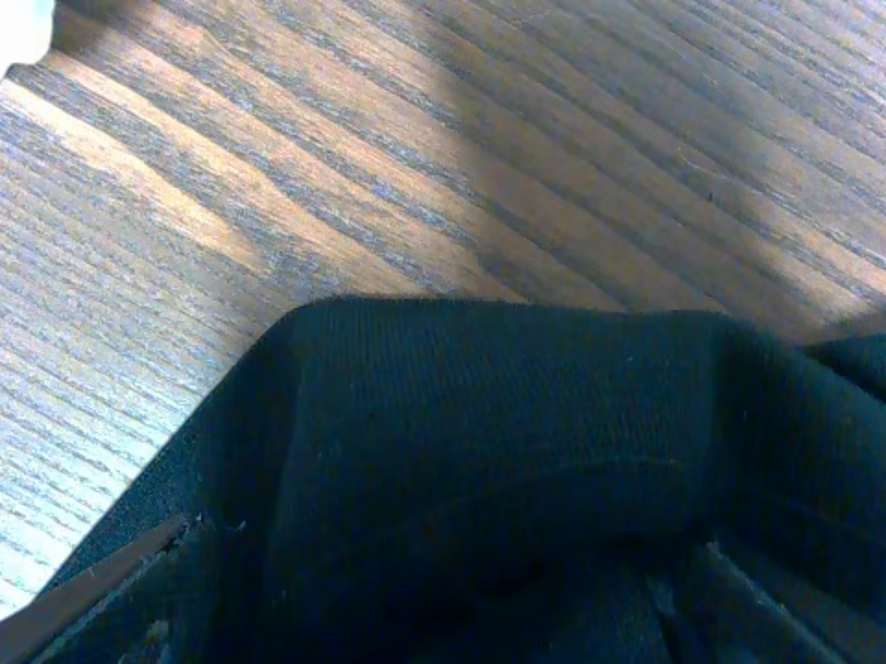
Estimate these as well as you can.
* **the dark fabric near x=460, y=463 from gripper fingertips (centimeters):** 1.6
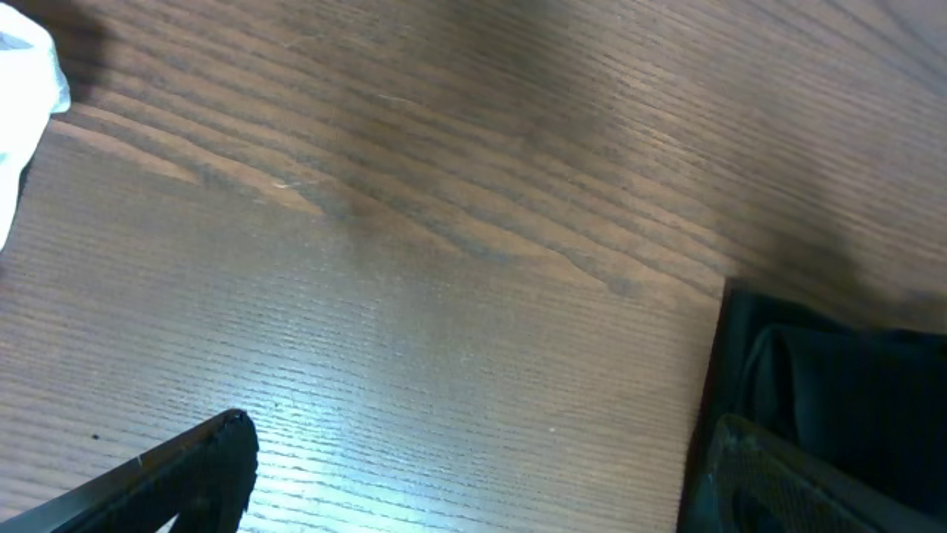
* **the dark fabric near x=836, y=385 from gripper fingertips (centimeters):** 25.1
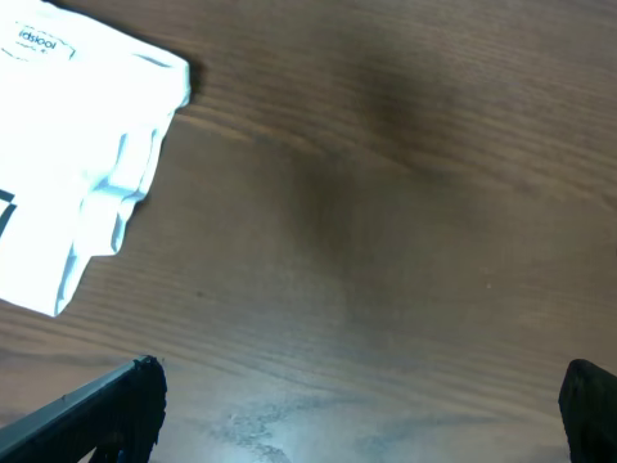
* **the garment near x=64, y=94 from gripper fingertips (centimeters):** 31.9
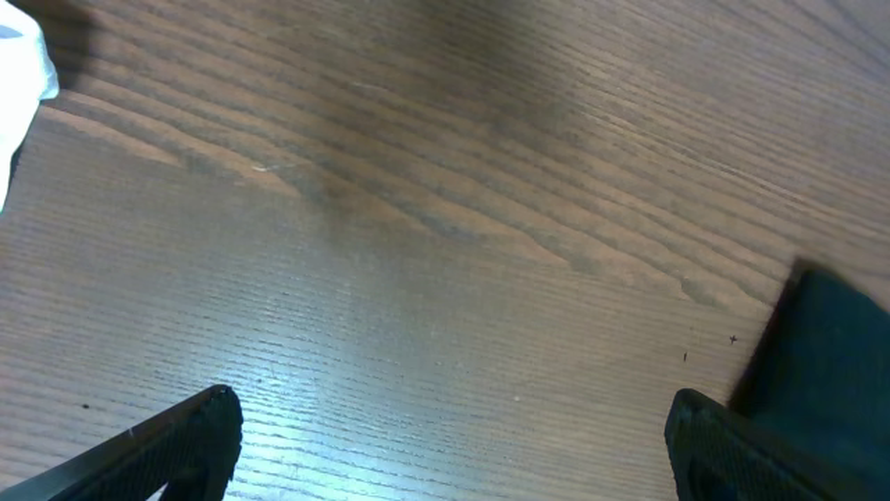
* **the cloth near x=29, y=81 from gripper fingertips (centimeters):** 22.6
